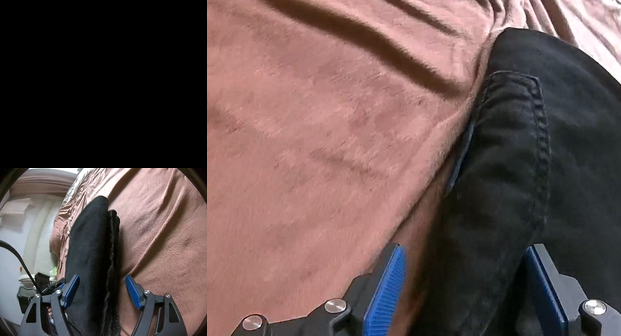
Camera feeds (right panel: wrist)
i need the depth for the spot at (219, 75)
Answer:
around 0.108 m
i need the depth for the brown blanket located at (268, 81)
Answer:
around 0.121 m
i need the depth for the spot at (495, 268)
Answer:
around 0.105 m
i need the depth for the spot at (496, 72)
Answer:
around 0.156 m
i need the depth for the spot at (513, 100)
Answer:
around 0.141 m
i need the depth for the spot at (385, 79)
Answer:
around 0.156 m
